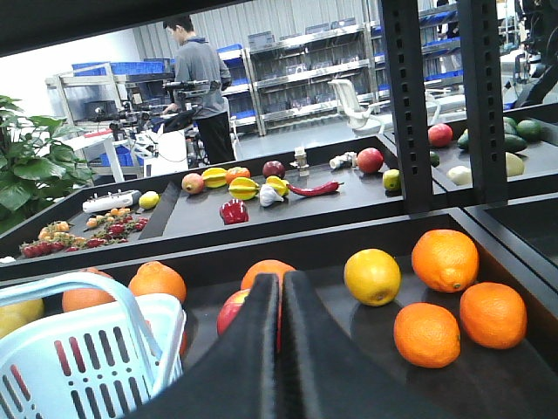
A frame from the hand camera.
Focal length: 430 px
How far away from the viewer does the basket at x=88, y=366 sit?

50.2cm

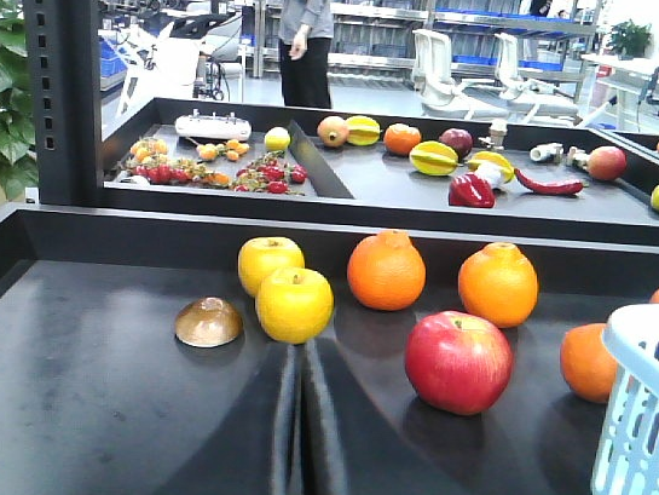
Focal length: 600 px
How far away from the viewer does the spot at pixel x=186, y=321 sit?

63.8cm

